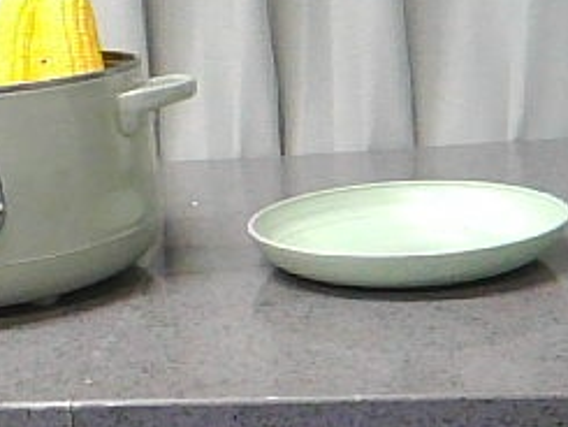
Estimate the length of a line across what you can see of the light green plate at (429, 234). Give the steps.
True span: about 18.6 cm
Edge pixels: (251, 234), (555, 234)
Span in the image = 555 - 251 = 304 px
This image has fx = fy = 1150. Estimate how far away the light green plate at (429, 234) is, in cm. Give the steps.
Distance = focal length * true span / span in the image = 1150 * 18.6 / 304 = 70.4 cm
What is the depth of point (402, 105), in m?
1.103
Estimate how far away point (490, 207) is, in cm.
76.9
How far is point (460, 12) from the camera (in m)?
1.083
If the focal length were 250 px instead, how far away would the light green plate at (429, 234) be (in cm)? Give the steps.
Distance = focal length * true span / span in the image = 250 * 18.6 / 304 = 15.3 cm
